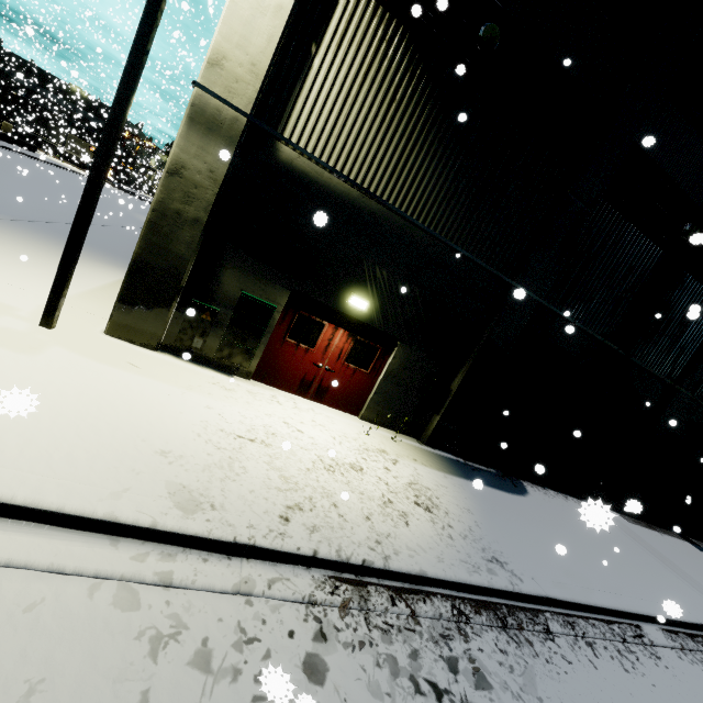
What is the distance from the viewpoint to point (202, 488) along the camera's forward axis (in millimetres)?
4324

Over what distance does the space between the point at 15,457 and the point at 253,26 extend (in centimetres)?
731

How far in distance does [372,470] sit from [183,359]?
182 inches

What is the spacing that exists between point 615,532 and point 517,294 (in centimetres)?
968

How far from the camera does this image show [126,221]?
85.2 ft

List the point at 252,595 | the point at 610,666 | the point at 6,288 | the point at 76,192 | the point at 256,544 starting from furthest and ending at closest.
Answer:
the point at 76,192, the point at 6,288, the point at 610,666, the point at 256,544, the point at 252,595

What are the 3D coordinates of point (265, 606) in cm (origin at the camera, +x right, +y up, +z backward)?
(-88, -260, -358)

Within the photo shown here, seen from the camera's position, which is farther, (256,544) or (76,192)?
(76,192)

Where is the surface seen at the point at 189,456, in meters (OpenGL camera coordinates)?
(-2.19, -1.42, -4.75)

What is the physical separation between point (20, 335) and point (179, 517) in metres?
4.33

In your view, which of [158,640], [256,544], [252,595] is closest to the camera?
[158,640]

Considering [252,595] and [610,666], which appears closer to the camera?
[252,595]

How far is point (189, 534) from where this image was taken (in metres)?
3.66

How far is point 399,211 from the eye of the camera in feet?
25.0

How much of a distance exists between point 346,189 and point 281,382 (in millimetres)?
4606

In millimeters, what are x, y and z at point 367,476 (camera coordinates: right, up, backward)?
(298, -2336, -6586)

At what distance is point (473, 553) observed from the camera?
19.3 feet

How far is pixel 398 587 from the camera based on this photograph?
4602 millimetres

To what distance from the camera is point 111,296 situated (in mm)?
9102

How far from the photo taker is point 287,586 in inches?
152

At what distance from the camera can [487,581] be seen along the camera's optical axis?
206 inches

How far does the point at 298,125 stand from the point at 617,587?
11.3m
